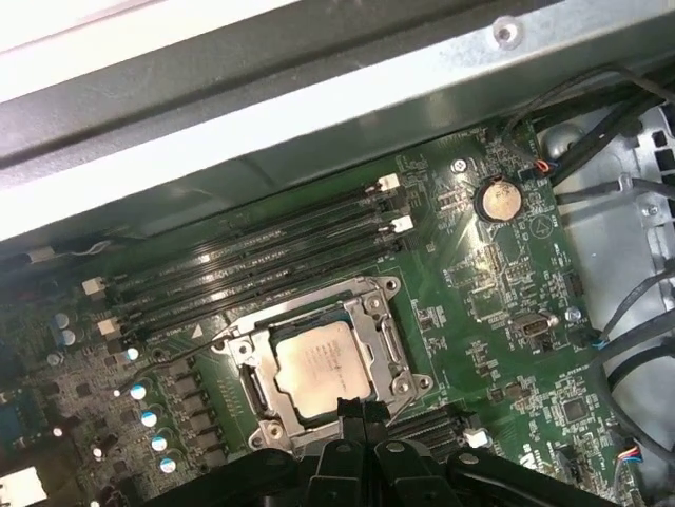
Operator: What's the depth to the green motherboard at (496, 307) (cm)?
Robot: 22.5 cm
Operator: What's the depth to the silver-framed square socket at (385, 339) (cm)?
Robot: 21.7 cm
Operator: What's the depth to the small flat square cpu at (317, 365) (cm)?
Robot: 21.5 cm
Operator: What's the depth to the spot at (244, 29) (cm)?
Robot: 6.2 cm
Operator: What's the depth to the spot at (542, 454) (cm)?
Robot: 23.3 cm
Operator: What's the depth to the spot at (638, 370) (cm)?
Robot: 24.3 cm
